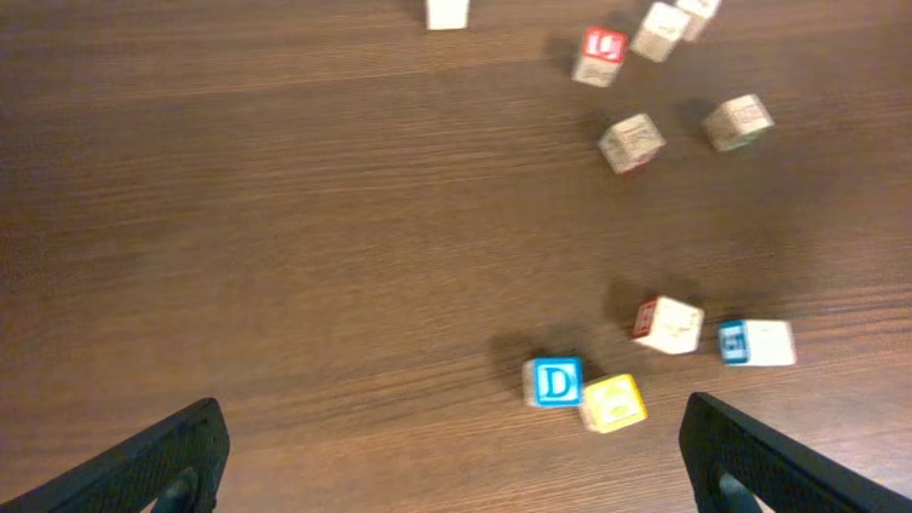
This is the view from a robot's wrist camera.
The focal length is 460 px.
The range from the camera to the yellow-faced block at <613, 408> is 29.7 cm.
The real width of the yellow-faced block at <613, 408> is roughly 4.0 cm.
